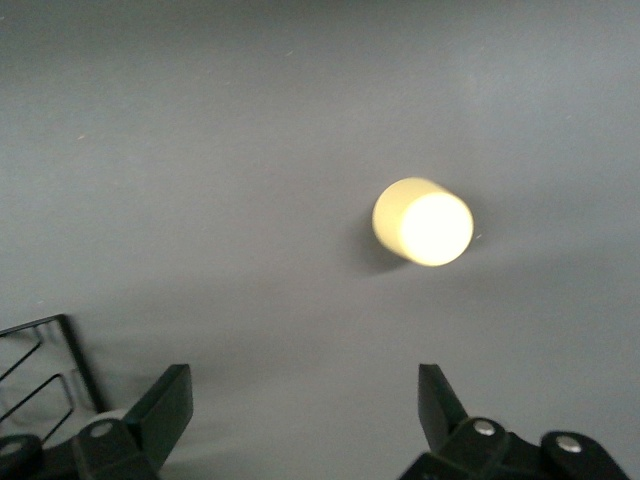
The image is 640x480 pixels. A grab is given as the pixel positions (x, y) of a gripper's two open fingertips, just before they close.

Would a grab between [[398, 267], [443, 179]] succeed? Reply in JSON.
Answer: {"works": true}

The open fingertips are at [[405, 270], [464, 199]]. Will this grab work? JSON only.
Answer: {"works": true}

